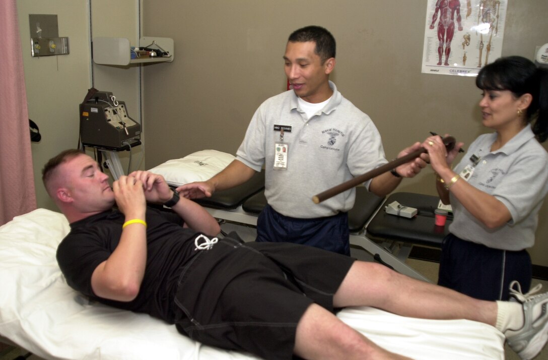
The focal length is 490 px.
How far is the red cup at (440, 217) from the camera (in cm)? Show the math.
Opposite edges: (441, 209), (441, 226)
True span ≈ 8.7 cm
Span in the image = 226 - 209 = 17 px
Distance from the camera = focal length · true span / span in the image = 490 · 8.7 / 17 = 250.8 cm
